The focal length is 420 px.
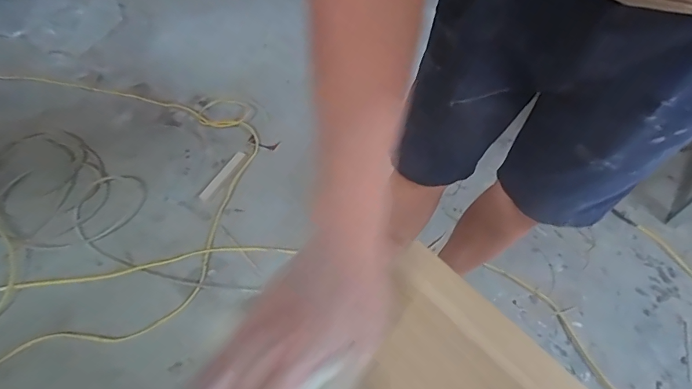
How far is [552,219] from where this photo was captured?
0.672 metres

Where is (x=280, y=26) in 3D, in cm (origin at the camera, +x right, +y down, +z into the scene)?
(-28.8, -73.6, 184.7)

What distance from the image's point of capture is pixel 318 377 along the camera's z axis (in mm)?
287

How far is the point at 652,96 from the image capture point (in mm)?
455

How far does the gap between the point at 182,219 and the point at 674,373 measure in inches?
52.65

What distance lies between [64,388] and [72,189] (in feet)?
1.920

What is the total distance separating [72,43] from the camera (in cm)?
163.4

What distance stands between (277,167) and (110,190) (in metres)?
0.488

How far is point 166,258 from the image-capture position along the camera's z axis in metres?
1.116

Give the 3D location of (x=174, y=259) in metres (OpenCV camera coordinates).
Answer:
(-0.455, 0.172, 1.119)

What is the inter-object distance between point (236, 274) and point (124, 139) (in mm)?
651

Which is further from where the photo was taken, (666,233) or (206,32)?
(206,32)

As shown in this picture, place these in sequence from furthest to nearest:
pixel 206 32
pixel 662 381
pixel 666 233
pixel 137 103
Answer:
pixel 206 32, pixel 137 103, pixel 666 233, pixel 662 381

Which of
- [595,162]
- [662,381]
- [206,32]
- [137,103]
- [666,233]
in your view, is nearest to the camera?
[595,162]

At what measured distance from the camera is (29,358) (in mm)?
952

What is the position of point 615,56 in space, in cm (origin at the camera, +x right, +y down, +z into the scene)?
(28.4, -14.6, 44.5)

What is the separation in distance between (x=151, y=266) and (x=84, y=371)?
0.273m

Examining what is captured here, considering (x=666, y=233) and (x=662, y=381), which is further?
(x=666, y=233)

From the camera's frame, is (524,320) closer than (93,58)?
Yes

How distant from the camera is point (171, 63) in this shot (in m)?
1.604

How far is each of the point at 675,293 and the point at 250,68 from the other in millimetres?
1592

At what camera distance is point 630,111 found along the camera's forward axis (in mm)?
477

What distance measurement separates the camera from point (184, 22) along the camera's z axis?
5.747 feet
